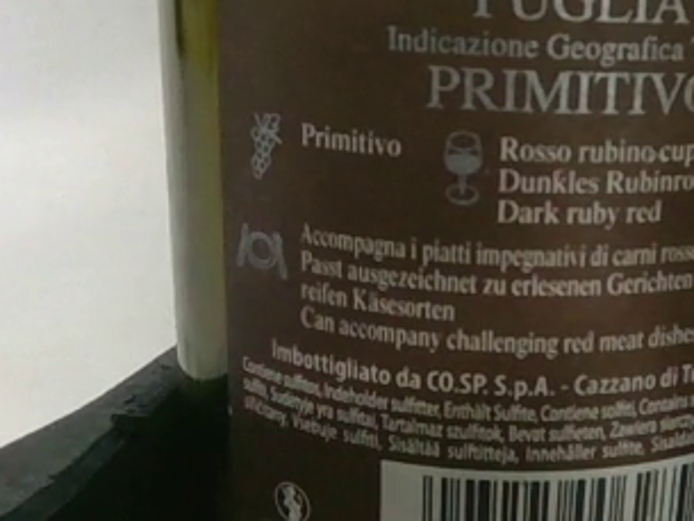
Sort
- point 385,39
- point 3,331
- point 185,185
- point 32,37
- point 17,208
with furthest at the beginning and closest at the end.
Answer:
point 3,331 > point 17,208 > point 32,37 > point 185,185 > point 385,39

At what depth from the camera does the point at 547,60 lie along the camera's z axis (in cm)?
7.1

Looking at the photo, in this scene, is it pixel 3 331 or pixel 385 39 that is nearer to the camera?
pixel 385 39

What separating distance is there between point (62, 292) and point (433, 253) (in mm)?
248

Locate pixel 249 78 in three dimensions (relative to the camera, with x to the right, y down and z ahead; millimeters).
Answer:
(-8, -15, 82)

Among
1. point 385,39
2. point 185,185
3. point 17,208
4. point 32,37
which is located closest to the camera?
point 385,39

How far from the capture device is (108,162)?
0.282m

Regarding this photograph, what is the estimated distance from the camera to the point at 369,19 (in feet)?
0.240

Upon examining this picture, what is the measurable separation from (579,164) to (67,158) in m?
0.236

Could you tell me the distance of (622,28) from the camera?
2.74 inches

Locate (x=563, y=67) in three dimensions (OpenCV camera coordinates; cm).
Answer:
(1.6, -1.4, 7.1)

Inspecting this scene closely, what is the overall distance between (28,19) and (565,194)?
237 mm

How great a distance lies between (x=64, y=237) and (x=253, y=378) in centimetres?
22.2

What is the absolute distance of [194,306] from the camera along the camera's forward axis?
0.325 feet

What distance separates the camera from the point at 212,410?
0.099m

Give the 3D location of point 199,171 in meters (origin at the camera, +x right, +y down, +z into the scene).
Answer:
(-0.013, -0.008, 0.092)

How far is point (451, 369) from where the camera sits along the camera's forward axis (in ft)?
0.261

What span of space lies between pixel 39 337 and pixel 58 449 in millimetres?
228

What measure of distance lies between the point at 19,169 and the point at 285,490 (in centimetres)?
23.1

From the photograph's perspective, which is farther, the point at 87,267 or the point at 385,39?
the point at 87,267

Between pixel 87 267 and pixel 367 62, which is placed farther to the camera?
pixel 87 267

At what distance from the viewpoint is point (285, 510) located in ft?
0.300

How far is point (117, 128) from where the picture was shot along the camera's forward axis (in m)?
0.276
